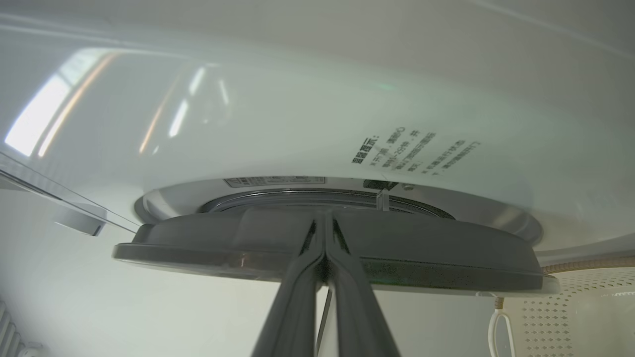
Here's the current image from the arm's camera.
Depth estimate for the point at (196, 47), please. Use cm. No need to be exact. 6
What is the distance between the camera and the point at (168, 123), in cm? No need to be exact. 9
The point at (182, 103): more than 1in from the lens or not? Yes
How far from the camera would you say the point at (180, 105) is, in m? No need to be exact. 0.08
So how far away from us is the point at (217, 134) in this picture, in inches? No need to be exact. 4
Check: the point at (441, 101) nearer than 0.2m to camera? Yes
